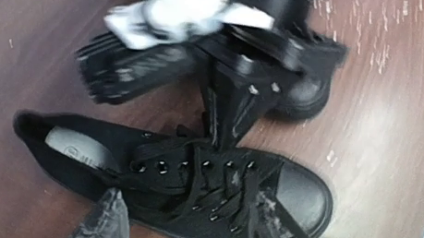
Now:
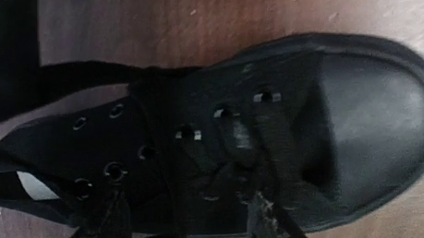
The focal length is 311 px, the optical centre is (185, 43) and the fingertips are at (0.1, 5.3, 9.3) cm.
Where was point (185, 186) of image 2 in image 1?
[193, 192]
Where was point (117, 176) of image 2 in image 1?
[162, 170]
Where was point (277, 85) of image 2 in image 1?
[260, 164]
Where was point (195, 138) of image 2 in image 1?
[212, 170]
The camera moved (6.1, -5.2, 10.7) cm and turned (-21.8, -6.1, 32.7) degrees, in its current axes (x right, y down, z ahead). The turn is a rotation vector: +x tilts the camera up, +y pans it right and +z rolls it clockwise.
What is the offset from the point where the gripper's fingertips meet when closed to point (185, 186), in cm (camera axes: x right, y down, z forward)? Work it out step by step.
Same point in image 1: (193, 192)
Lens distortion: large, but it mostly cancels out here
With the camera's turn undone = (193, 192) rotated by (21.8, 6.1, -32.7) degrees = (265, 37)
Parallax in y = 37 - 186 = -149 px
Pixels from centre = 37 - 43 = -6 px
Depth = (focal length * move down - pixels from centre * move ahead) / parallax = (311 * (-5.2) - (-6) * 10.7) / (-149) = (-1617.2 - (-64.2)) / (-149) = -1553 / (-149) = 10.4 cm
Right of the camera ~ 0.0 cm
Down from the camera ~ 5.2 cm
Offset = (right, down, depth) - fingertips = (0.0, 5.2, 10.4) - (0.1, 5.3, 9.3) = (-0.1, -0.1, 1.1) cm
Is that point where the fingertips would close? maybe
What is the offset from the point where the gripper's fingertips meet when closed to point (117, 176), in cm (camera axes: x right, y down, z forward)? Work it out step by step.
Same point in image 1: (162, 170)
Lens distortion: large, but it mostly cancels out here
With the camera's turn undone = (162, 170) rotated by (21.8, 6.1, -32.7) degrees = (230, 35)
Parallax in y = 35 - 176 = -141 px
Pixels from centre = 35 - 43 = -8 px
Depth = (focal length * move down - pixels from centre * move ahead) / parallax = (311 * (-5.2) - (-8) * 10.7) / (-141) = (-1617.2 - (-85.6)) / (-141) = -1531.6 / (-141) = 10.9 cm
Right of the camera ~ -2.6 cm
Down from the camera ~ 5.0 cm
Offset = (right, down, depth) - fingertips = (-2.6, 5.0, 10.9) - (0.1, 5.3, 9.3) = (-2.7, -0.3, 1.6) cm
Is that point where the fingertips would close? no
